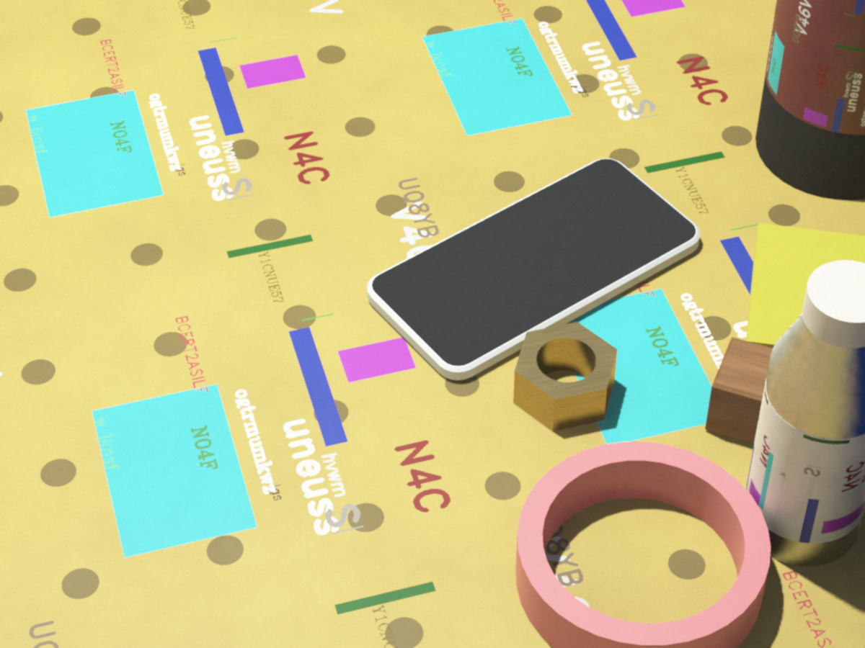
Operator: Report the point-to-point distance between the bottle at 815,424 and pixel 88,185. (in cm)
Robot: About 37.6 cm
Operator: Report the point-to-point distance between the nut at 564,356 and pixel 768,268. (in cm)
Robot: About 10.6 cm
Operator: Report the point-to-point distance between pixel 61,214 and the phone at 531,267. (in cm)
Robot: About 21.8 cm
Operator: Report the point-to-point distance between pixel 744,545 and pixel 808,120. (in cm)
Robot: About 22.6 cm
Operator: Report the point-to-point distance between pixel 434,355 and pixel 848,50. (in cm)
Robot: About 22.0 cm
Operator: What depth does the camera see pixel 61,214 at in cm?
Robot: About 88.2 cm
Operator: Range to the nut at 564,356 in cm?
Robot: About 80.9 cm
